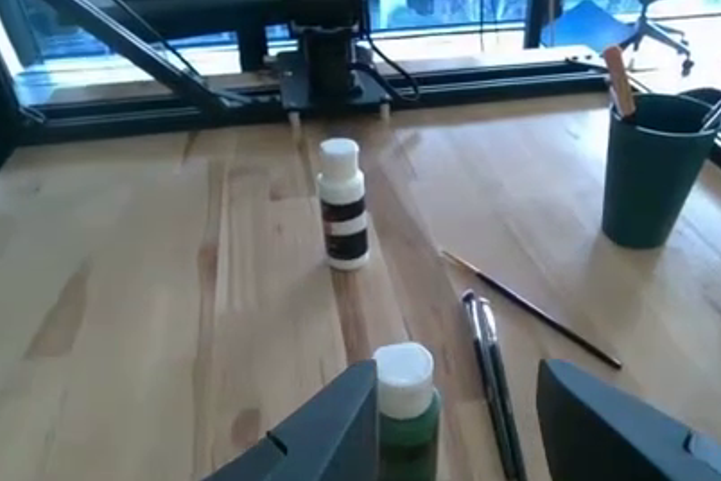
1. In the camera's frame, what displacement brings the green paint bottle located at (408, 395) to where the white-capped paint bottle located at (339, 178) is? Give left/right, up/down and forward/back. Answer in mm. Positive means right and up and forward. Answer in JSON.
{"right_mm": -50, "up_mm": 120, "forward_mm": 169}
2. Tell me: right or left, which direction moves the gripper toward the white cap located at (404, 359)? Answer in JSON.
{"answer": "left"}
3. Would the fingertips overshoot the white cap located at (404, 359) if the gripper advanced 60 millimetres? Answer in JSON.
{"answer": false}
4. In the image, to move the white-capped paint bottle located at (339, 178) to the white cap located at (404, 359), is the direction down or up? Answer in JSON.
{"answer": "down"}
